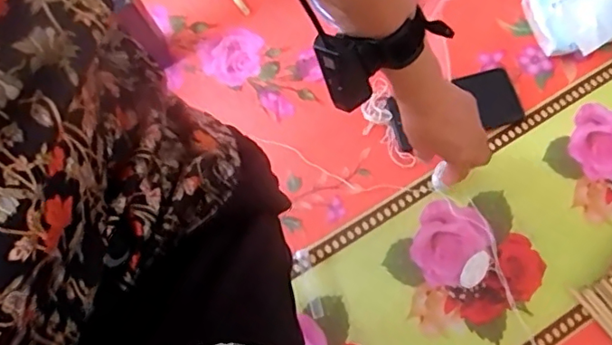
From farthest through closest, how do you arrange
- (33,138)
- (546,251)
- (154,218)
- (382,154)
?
1. (382,154)
2. (546,251)
3. (154,218)
4. (33,138)

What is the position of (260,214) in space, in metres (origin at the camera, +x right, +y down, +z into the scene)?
(-0.032, 0.031, 0.427)

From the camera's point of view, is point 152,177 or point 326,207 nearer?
point 152,177

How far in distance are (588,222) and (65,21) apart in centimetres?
59.9

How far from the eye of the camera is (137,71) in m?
0.351

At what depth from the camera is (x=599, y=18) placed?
67.7cm

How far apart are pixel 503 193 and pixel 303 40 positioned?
0.335 metres

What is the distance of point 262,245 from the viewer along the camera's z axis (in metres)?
0.420

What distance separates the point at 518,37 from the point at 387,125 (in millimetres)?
221

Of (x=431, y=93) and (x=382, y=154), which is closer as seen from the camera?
(x=431, y=93)

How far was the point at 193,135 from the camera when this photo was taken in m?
0.369

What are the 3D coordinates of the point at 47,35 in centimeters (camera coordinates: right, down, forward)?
(-7.8, -4.2, 18.9)

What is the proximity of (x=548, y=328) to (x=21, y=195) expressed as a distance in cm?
56.3

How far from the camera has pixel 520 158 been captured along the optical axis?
659 mm

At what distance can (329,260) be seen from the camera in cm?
65.1

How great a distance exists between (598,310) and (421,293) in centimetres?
19.8

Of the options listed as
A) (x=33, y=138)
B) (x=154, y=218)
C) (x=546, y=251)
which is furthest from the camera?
(x=546, y=251)

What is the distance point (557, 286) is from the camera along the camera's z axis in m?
0.597

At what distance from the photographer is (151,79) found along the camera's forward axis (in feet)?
1.153

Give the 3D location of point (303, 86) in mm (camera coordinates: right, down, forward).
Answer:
(0, -112, 744)

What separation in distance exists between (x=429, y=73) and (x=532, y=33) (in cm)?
27.7

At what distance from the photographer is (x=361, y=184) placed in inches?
26.83

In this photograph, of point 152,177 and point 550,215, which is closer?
point 152,177
